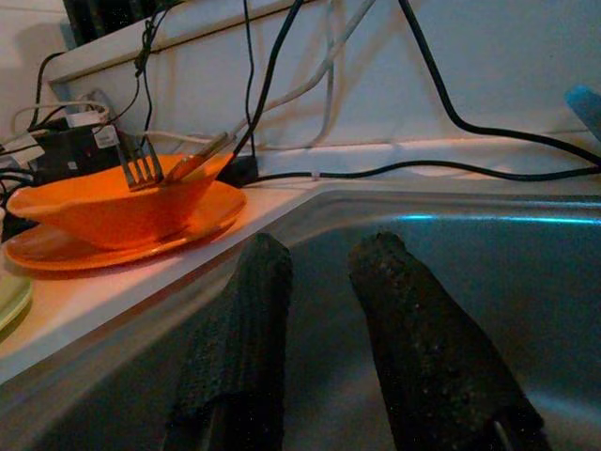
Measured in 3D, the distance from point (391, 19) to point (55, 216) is 0.34 m.
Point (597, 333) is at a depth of 0.27 m.
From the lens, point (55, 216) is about 0.28 m away.
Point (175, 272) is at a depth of 0.29 m.
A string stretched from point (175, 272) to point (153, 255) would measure 0.05 m.
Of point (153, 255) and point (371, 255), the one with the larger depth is point (153, 255).
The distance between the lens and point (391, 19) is 0.36 m.
